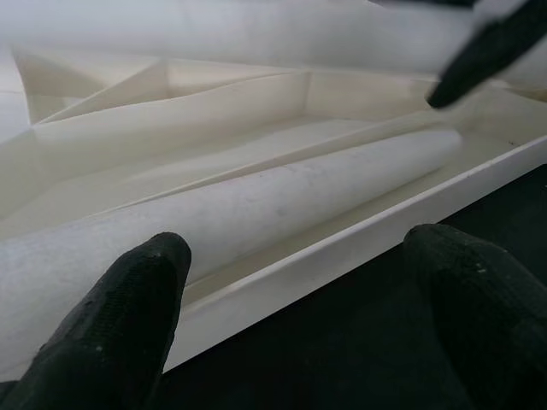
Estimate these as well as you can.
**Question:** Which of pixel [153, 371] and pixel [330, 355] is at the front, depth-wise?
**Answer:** pixel [153, 371]

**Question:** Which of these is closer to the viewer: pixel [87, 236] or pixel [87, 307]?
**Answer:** pixel [87, 307]

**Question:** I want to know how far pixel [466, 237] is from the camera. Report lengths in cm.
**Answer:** about 8.3 centimetres

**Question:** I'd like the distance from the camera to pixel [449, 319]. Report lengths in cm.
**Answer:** about 7.5 centimetres

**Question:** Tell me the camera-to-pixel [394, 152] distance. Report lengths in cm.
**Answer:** about 19.4 centimetres

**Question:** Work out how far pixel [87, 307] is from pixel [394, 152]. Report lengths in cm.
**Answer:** about 17.2 centimetres

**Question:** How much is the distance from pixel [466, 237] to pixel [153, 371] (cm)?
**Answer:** about 7.7 centimetres

